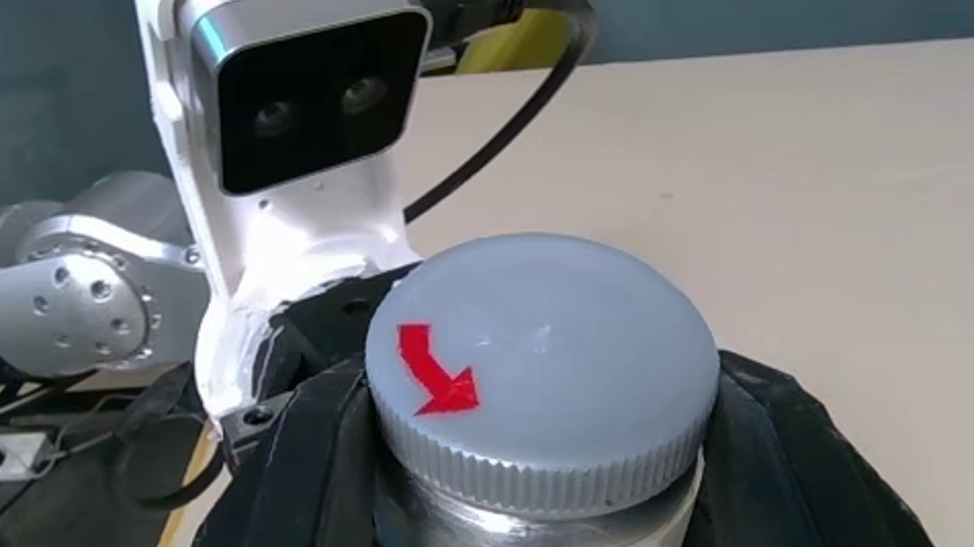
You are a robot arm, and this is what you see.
> I need the width of the grey cap located at [541, 371]. Use inches. Reply in plain English.
I'd say 1.9 in.
